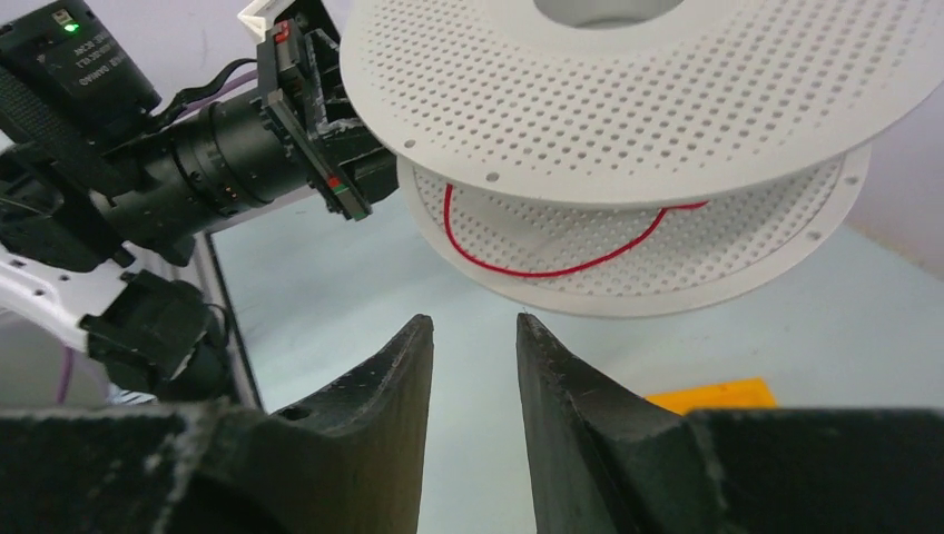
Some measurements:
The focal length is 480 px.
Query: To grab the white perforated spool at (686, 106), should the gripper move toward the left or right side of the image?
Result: right
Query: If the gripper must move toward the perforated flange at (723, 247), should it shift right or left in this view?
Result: right
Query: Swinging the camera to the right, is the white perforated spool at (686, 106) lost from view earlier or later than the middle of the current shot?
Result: later
